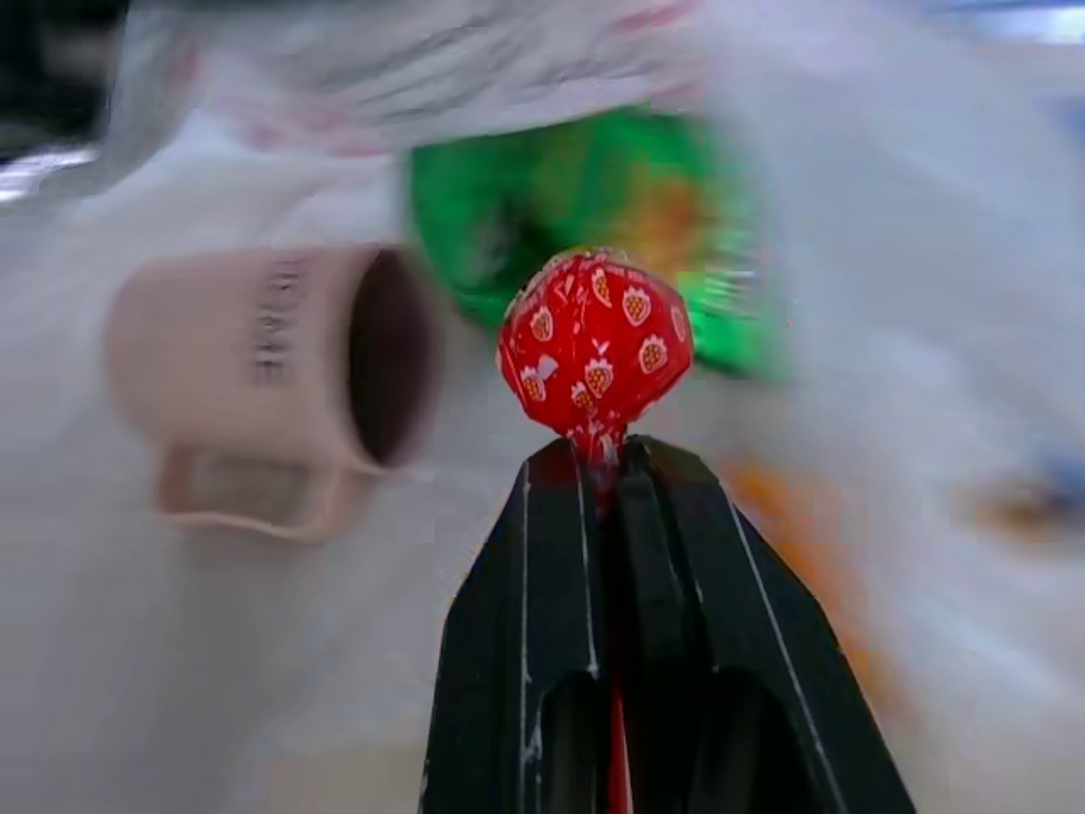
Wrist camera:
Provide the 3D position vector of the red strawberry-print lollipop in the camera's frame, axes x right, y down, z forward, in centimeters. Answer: (0.8, -0.9, 9.2)
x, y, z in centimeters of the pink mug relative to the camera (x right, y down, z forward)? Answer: (-7.6, -1.3, 20.1)
